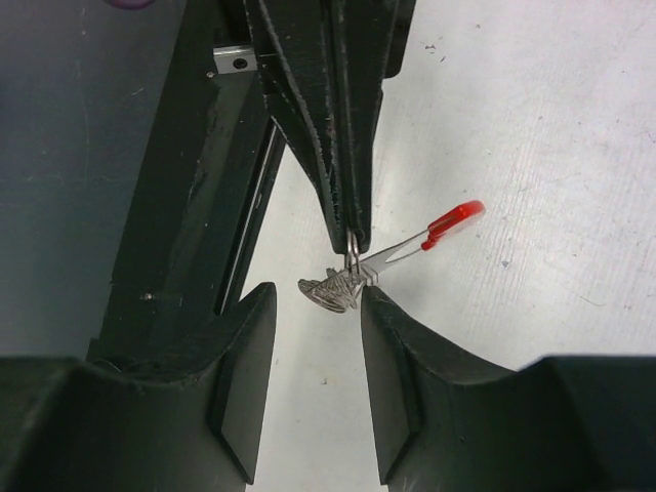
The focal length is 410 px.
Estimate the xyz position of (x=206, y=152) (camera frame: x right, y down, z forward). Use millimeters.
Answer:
(-125, -97, 422)

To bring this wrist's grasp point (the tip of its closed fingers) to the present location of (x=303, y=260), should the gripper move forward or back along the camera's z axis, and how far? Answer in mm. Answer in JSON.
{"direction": "forward", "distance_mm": 236}

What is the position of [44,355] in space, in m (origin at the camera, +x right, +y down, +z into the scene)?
(-0.334, 0.131, 0.474)

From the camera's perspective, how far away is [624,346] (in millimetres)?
307

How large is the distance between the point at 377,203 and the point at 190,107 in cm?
22.9

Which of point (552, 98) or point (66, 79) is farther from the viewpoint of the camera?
point (66, 79)

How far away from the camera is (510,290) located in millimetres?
332

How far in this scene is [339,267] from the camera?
14.77 inches

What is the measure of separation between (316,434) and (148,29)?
0.467 meters

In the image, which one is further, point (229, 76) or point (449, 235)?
point (229, 76)

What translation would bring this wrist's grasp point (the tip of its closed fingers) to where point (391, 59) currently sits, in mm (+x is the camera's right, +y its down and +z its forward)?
(30, -96, 20)

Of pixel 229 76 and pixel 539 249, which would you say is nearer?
pixel 539 249

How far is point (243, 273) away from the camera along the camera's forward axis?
40.9 cm

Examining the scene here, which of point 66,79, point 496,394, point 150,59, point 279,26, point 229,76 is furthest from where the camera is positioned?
point 66,79

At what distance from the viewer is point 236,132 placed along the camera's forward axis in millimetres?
414

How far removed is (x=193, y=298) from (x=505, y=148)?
0.331 meters

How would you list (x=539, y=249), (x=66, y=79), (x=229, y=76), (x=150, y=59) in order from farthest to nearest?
(x=66, y=79), (x=150, y=59), (x=229, y=76), (x=539, y=249)

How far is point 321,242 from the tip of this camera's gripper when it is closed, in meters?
0.233

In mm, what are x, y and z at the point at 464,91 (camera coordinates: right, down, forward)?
(121, -133, 349)

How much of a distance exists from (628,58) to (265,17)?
0.336 meters

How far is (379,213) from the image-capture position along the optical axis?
1.202ft

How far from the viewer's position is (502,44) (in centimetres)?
34.2

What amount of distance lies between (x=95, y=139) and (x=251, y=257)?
0.242 meters

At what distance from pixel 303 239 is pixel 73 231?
0.287 m

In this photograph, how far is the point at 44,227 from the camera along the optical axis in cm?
48.2

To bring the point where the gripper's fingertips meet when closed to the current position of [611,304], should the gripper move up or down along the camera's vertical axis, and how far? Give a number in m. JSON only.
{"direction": "down", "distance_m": 0.028}

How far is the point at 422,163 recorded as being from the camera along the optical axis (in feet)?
1.171
